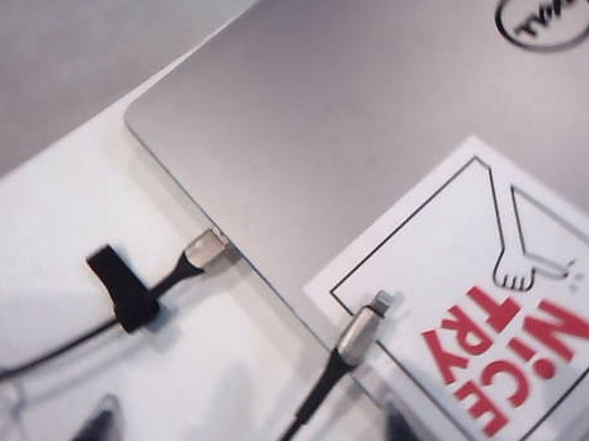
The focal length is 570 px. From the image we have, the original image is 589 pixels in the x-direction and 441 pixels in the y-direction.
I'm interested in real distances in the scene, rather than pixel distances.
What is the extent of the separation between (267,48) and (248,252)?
103mm

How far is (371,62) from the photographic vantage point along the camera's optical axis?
9.89 inches

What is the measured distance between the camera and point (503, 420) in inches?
7.08

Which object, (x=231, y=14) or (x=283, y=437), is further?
(x=231, y=14)

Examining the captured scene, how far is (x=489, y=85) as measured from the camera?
0.23 metres

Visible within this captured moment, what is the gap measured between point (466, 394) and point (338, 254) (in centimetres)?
6.5

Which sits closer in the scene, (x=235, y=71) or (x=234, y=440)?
(x=234, y=440)

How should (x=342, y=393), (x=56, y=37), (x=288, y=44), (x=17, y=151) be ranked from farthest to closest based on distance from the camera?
(x=56, y=37) > (x=17, y=151) > (x=288, y=44) > (x=342, y=393)

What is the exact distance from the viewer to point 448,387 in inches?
7.39

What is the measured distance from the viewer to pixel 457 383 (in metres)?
0.19

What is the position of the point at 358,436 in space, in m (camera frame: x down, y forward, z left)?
(0.075, 0.203, -0.022)

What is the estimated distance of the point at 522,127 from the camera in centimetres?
22.0

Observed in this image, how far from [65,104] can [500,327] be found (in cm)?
127.9

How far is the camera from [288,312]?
23.4cm

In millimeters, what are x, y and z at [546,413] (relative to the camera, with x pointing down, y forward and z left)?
(59, 178, -77)

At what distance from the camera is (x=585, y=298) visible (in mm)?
189

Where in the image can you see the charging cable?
(319,393)

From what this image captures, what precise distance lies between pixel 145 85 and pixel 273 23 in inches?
3.00
